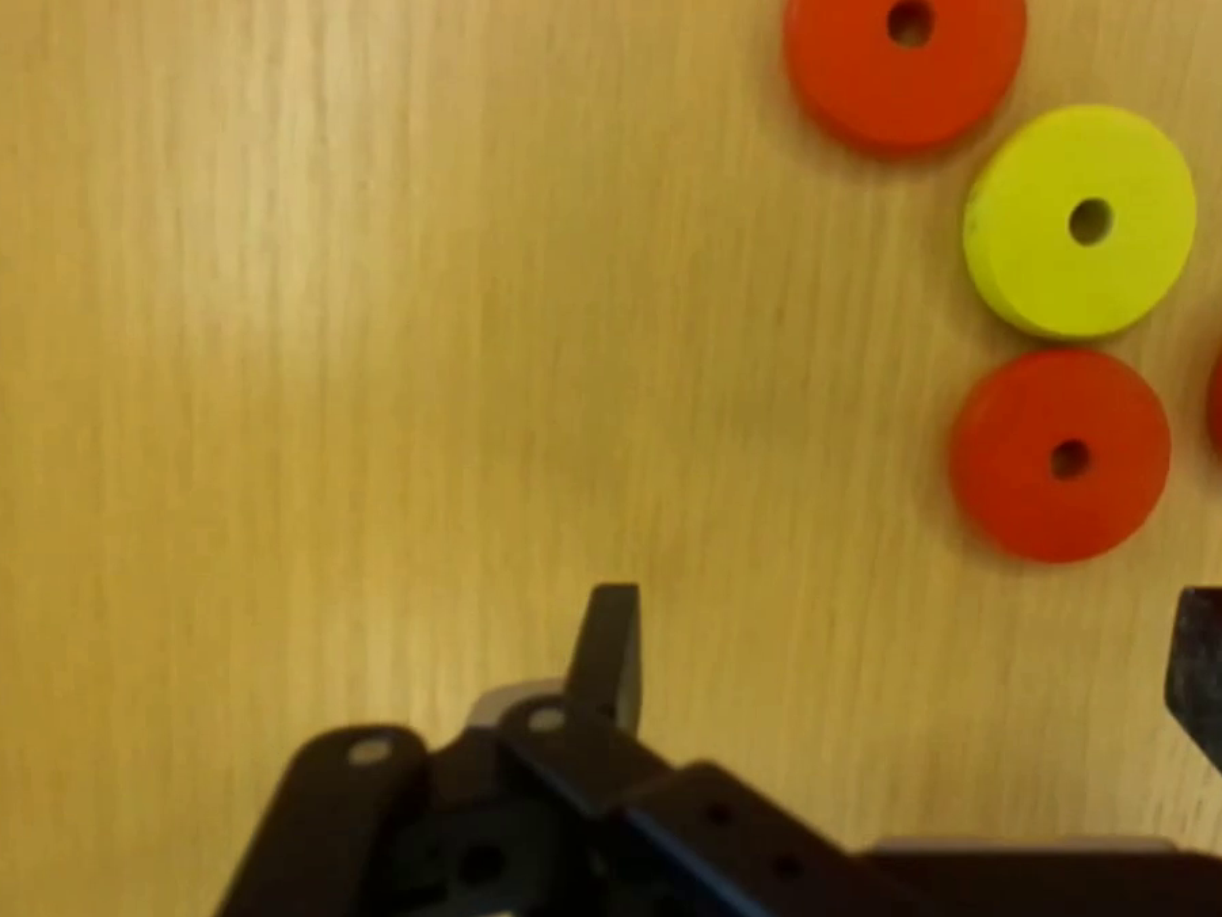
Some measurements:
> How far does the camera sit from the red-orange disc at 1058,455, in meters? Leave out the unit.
0.172
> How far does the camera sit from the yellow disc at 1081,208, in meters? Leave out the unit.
0.161
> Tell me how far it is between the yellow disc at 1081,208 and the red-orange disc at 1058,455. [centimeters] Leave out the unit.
4.1
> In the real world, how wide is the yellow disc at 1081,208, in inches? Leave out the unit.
1.4
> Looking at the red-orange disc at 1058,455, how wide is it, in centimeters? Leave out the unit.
3.7
